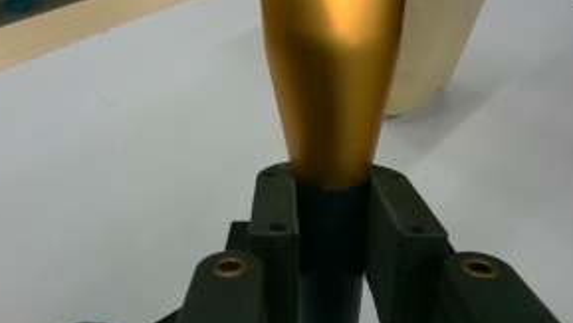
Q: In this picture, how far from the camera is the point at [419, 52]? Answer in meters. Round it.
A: 0.26 m
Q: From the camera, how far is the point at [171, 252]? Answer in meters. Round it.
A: 0.23 m
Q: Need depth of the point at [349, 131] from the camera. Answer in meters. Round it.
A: 0.08 m
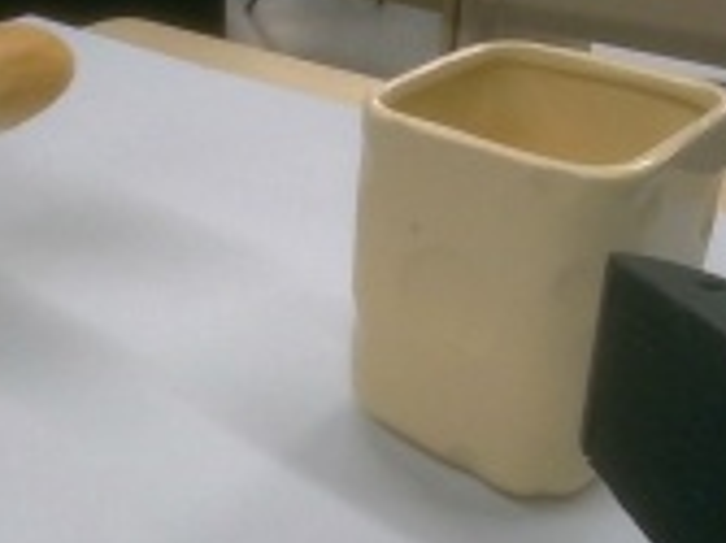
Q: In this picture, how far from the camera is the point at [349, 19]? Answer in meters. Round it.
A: 2.30 m
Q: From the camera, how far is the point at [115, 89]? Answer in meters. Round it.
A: 0.58 m
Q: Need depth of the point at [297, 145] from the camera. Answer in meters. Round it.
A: 0.51 m
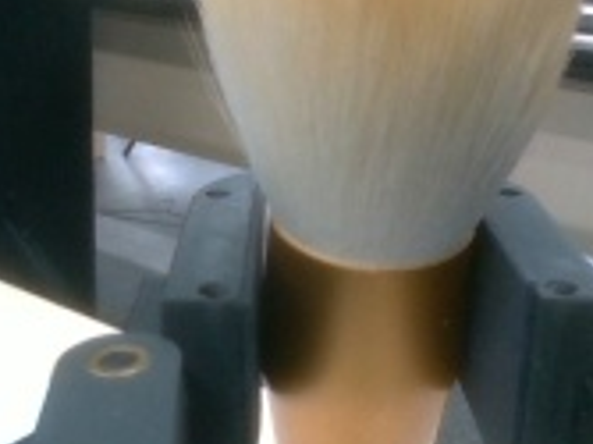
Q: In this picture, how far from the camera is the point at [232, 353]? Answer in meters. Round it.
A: 0.08 m
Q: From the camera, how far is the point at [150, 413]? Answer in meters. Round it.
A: 0.06 m
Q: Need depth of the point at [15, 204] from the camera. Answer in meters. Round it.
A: 1.50 m
